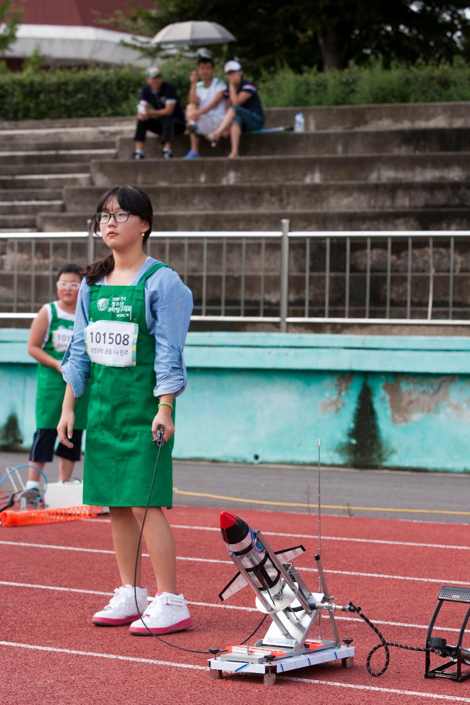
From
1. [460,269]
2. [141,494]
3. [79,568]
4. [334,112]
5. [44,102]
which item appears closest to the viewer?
[141,494]

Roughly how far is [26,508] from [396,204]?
719 centimetres

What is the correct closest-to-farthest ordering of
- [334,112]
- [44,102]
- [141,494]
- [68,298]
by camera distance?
1. [141,494]
2. [68,298]
3. [334,112]
4. [44,102]

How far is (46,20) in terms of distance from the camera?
46781 mm

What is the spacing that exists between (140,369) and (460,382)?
262 inches

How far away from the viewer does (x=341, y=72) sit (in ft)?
68.2

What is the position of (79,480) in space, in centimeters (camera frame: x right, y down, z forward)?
(-134, 111, 944)

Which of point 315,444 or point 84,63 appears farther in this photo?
point 84,63

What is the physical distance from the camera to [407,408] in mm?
11641

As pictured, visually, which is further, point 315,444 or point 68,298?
point 315,444

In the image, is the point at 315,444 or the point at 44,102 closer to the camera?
the point at 315,444

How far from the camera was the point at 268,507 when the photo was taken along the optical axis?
9.79 metres

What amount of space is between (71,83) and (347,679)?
21.6 meters

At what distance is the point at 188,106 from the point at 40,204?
2.79 metres

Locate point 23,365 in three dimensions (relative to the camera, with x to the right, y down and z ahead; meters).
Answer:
(-2.54, 0.16, 13.10)

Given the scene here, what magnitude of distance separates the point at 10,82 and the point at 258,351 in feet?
48.8

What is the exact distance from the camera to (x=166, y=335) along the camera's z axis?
5.41m

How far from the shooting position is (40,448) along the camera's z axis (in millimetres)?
9219

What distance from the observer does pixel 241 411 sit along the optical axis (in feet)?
40.2

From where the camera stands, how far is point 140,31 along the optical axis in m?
29.9

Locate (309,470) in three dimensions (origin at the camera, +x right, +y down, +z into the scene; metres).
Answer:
(0.81, 1.28, 11.83)

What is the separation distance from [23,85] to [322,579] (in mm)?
21704

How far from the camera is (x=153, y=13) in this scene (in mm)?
27797
